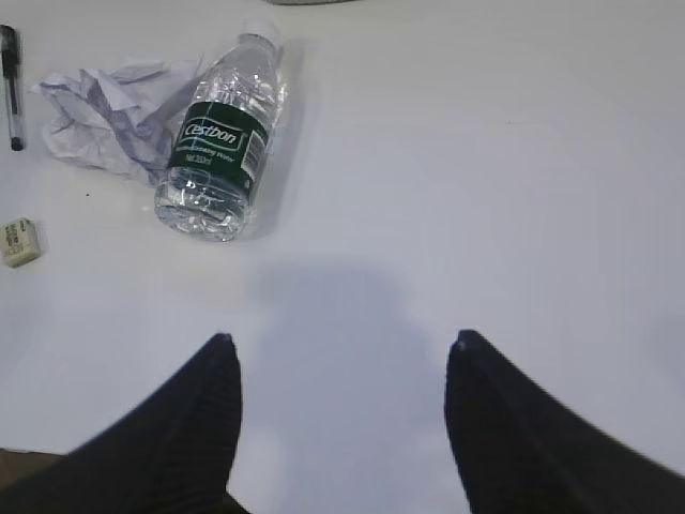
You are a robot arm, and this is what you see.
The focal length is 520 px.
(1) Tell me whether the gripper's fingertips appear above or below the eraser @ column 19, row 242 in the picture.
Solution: below
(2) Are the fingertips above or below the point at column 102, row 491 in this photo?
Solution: above
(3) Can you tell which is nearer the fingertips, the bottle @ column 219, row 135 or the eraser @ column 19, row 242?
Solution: the bottle
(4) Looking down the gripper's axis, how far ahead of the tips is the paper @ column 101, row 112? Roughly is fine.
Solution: ~25 cm
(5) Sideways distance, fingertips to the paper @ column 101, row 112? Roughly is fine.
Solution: left: 15 cm
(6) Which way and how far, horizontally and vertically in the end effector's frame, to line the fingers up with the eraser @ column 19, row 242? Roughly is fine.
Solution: left: 23 cm, down: 9 cm
